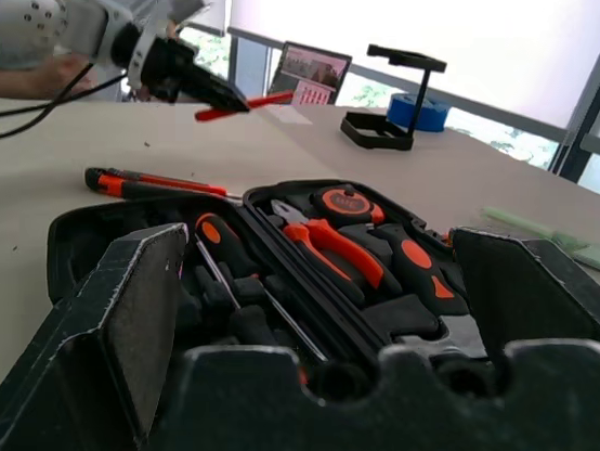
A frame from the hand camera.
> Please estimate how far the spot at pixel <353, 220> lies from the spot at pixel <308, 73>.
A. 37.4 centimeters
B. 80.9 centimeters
B.
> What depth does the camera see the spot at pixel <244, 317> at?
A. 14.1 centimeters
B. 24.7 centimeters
B.
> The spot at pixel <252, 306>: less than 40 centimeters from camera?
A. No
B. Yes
B.
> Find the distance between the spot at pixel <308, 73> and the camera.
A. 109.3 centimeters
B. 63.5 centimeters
A.
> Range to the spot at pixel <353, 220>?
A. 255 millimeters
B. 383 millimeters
B.
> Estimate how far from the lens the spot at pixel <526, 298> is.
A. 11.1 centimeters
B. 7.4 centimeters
B.
